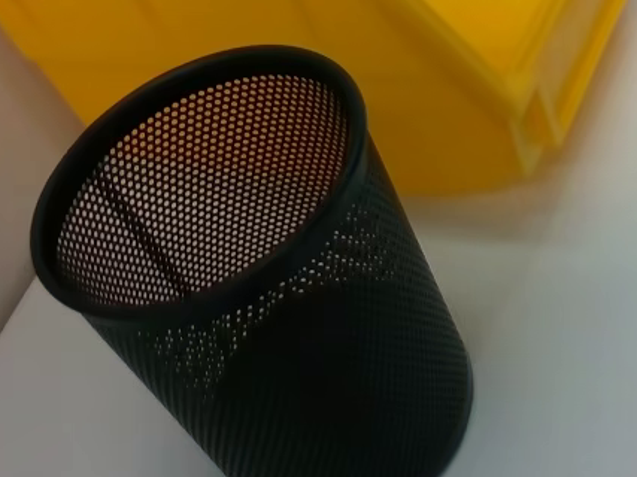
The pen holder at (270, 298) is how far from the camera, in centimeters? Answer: About 18 centimeters.
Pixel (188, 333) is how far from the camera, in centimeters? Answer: About 19 centimeters.
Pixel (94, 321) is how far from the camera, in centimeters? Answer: About 19 centimeters.
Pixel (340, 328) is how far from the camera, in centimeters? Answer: About 20 centimeters.
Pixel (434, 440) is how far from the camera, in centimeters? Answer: About 24 centimeters.
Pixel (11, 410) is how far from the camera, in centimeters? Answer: About 33 centimeters.
